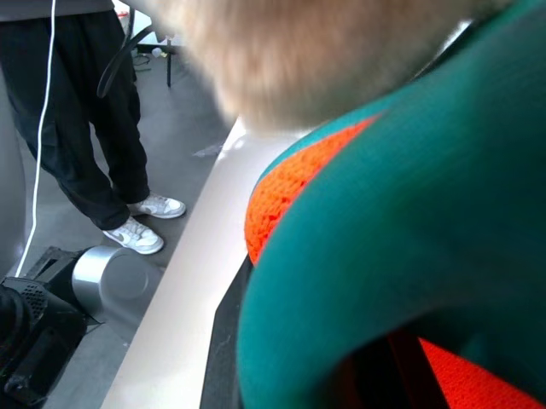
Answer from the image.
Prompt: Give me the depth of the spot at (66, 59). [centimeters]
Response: roughly 78.2 centimeters

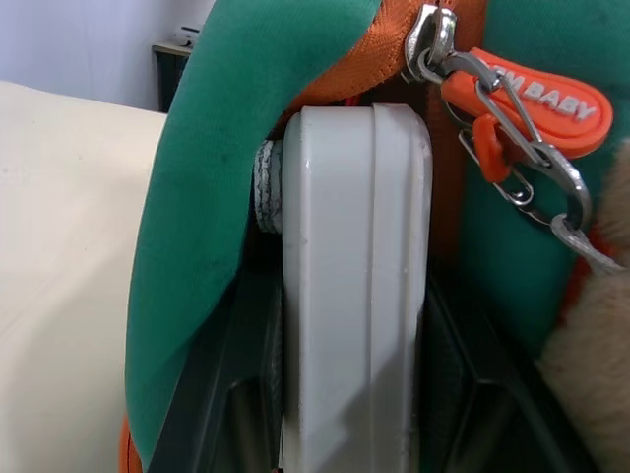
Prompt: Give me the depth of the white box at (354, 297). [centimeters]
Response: roughly 6.9 centimeters

